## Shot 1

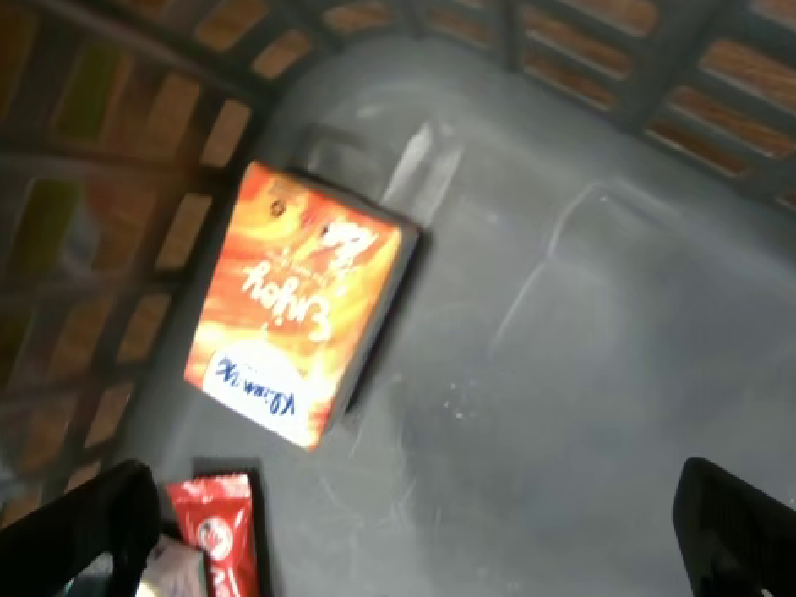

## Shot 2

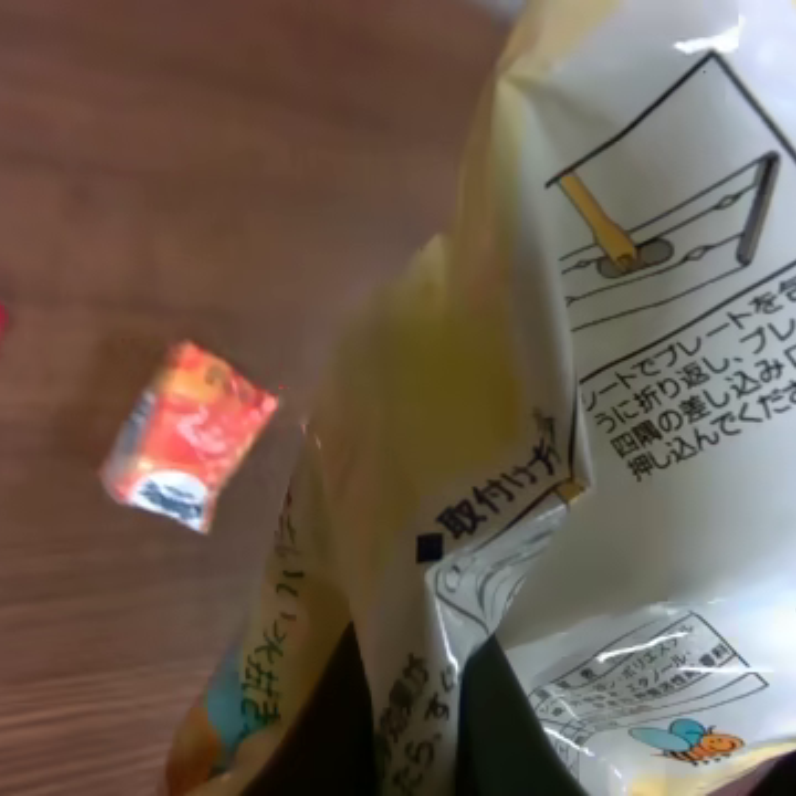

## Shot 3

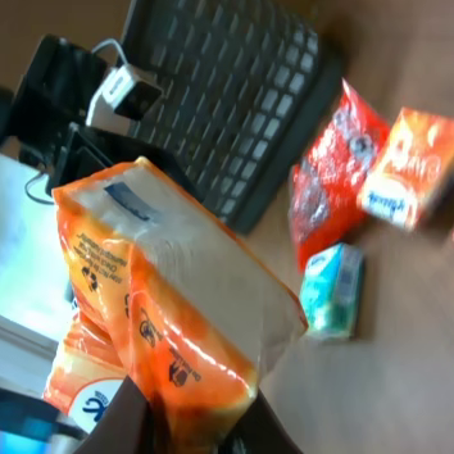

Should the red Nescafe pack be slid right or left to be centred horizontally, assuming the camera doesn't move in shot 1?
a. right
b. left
a
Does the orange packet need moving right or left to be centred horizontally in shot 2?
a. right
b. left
a
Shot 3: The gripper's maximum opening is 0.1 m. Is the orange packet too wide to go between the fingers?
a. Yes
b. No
b
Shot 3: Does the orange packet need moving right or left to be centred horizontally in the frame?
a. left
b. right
a
